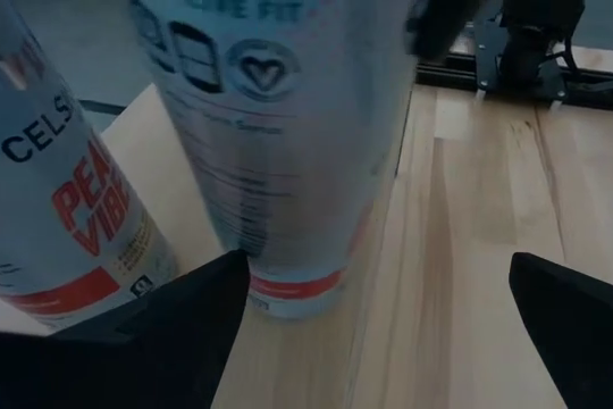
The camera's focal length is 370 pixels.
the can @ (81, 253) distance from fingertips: 10.1 centimetres
